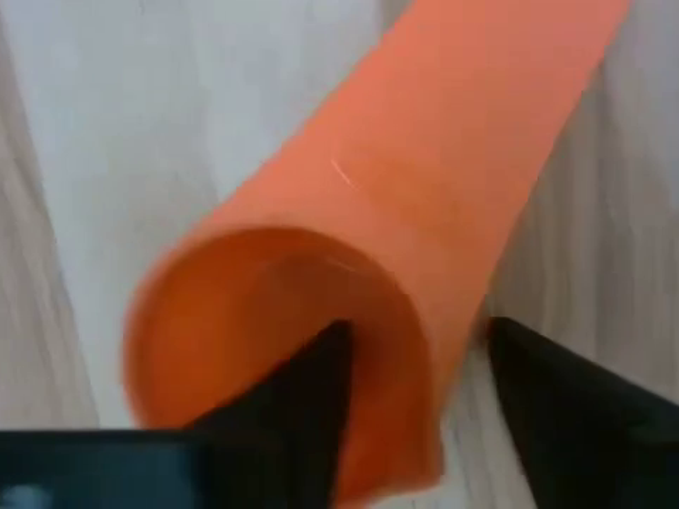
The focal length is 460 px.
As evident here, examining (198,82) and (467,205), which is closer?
(467,205)

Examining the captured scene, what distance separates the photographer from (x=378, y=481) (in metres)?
0.093

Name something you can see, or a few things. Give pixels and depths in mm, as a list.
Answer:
- orange measuring cup (344, 255): 100 mm

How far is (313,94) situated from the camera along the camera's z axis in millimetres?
116

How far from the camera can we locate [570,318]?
11.4cm

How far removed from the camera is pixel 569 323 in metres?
0.114

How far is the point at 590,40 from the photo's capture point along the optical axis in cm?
9.6

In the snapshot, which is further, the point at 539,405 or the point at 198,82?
the point at 198,82

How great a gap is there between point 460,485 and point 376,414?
0.048 meters

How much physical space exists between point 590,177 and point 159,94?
0.365 feet

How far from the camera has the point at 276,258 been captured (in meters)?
0.104

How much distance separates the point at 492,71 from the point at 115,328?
120 millimetres

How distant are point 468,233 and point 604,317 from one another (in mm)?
51

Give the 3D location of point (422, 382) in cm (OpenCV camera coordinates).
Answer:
(1.8, 2.7, 9.7)

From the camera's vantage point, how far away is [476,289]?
93 mm

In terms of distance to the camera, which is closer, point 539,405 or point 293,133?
point 539,405

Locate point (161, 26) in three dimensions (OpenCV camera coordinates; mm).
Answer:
(-44, -57, 119)

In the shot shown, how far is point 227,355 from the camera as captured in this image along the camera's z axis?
4.10 inches
